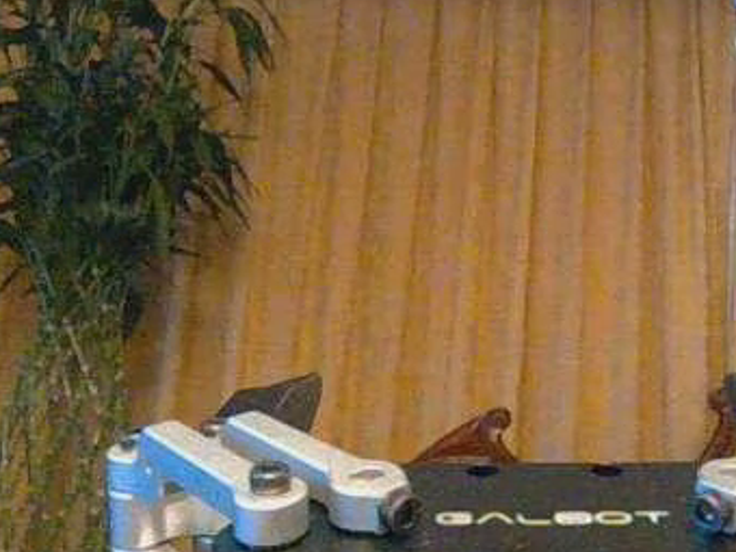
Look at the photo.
[request] Is the spot at pixel (682, 351) or is the spot at pixel (63, 334) the farther one from the camera?
[reply] The spot at pixel (682, 351)
[request] For this image, is the spot at pixel (22, 464) less than 10 ft away from the camera? Reply YES or NO.
[reply] YES
[request] Can you tell how far the spot at pixel (607, 327) is from the camera (feet)?
[reply] 8.5 ft
[request] Depth to the spot at pixel (382, 176), please. Measure in feet.
[reply] 9.0 ft
[request] is the camera less than 20 ft away from the spot at pixel (410, 11)
Reply YES or NO.
[reply] YES
[request] Find the distance between the spot at pixel (527, 202) and the camera. Measure in feet.
[reply] 8.7 ft
[request] From the spot at pixel (63, 334), how far is the spot at pixel (410, 11) (feet)?
[reply] 4.8 ft
